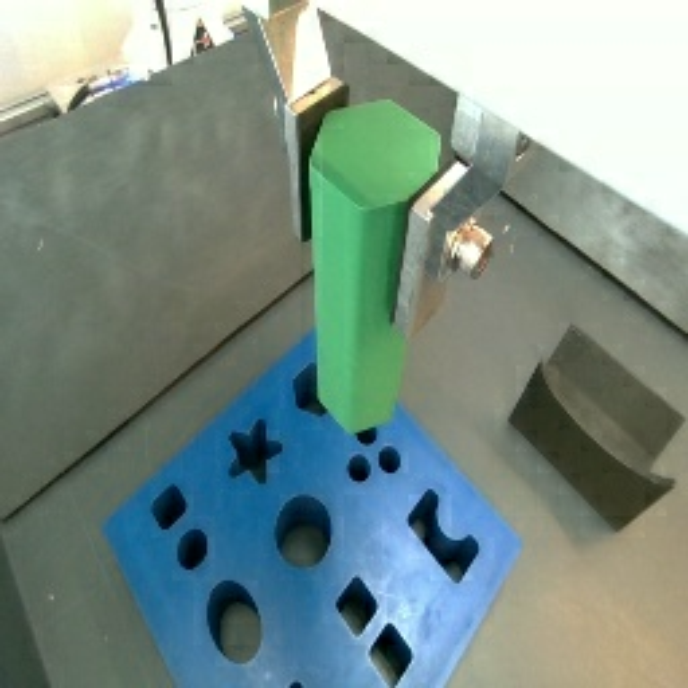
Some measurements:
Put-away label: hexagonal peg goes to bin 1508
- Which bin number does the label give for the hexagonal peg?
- The label says it goes to bin 1508.
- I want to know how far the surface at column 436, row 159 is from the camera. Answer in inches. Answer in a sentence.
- I'd say 5.0 inches.
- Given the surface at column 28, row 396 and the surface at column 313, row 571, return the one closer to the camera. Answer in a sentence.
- The surface at column 313, row 571 is nearer.
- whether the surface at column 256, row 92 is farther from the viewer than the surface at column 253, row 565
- Yes
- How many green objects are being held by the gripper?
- Just one
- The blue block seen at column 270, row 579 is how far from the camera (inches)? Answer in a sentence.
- It's 12.0 inches away.
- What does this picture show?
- A gripper holds a green hexagonal peg above a blue board with holes of various shapes, with a dark curved block lying nearby on a grey surface.
